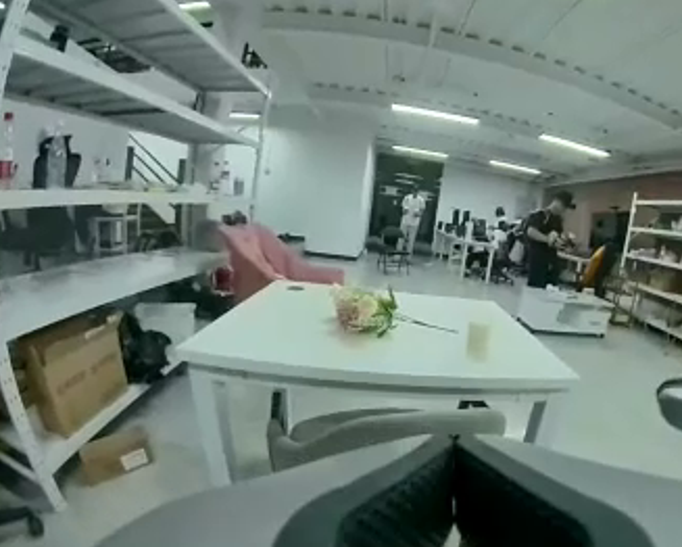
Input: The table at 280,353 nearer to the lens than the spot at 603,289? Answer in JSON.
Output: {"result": true}
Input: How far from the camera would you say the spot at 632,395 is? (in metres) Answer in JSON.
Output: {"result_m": 1.53}
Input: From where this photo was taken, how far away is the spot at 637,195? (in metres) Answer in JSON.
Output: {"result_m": 3.56}
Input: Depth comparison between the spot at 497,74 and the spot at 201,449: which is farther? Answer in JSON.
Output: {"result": "spot at 497,74"}
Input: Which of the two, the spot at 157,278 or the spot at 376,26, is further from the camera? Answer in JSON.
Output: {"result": "spot at 376,26"}
